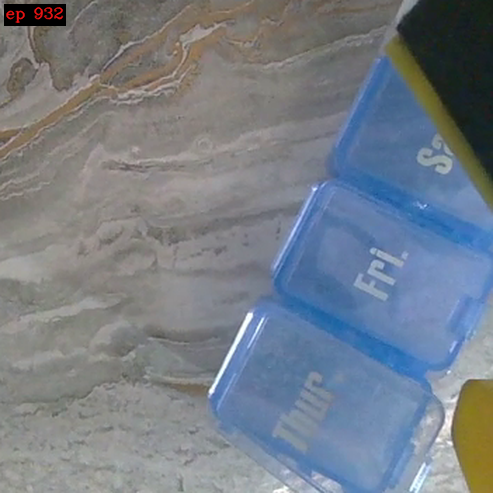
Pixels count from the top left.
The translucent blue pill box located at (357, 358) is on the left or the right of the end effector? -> right
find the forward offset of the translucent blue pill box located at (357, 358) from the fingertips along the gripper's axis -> 1.7 cm
